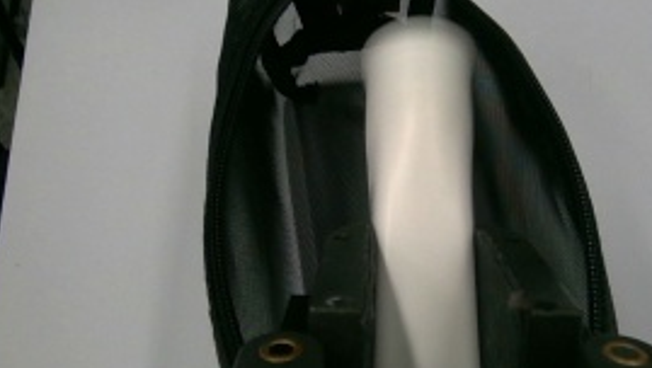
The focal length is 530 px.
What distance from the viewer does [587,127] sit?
196mm

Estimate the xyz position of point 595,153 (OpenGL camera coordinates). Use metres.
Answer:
(0.101, 0.012, -0.190)

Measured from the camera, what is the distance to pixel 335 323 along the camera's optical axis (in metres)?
0.070

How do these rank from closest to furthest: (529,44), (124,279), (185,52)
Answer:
(124,279), (529,44), (185,52)

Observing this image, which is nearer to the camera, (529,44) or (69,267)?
(69,267)

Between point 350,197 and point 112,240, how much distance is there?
0.088 m

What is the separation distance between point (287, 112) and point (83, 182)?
8.3cm

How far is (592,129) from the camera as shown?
0.196m

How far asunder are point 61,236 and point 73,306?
0.029 metres

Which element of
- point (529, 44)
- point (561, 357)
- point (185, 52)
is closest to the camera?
point (561, 357)

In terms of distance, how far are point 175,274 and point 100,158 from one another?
0.203 feet

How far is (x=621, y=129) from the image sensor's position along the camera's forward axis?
0.194 m

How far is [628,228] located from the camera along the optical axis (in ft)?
0.574

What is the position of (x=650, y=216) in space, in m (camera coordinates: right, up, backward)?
(0.114, -0.011, -0.176)

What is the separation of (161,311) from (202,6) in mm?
143

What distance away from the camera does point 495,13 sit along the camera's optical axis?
0.229m

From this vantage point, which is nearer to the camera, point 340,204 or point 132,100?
point 340,204

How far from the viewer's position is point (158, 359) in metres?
0.173

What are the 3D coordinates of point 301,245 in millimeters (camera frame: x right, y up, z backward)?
(-8, -22, -184)

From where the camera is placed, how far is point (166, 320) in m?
0.180

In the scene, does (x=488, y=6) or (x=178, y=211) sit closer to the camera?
(x=178, y=211)

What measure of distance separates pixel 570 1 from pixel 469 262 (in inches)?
6.94

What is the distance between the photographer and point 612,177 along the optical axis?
0.185m
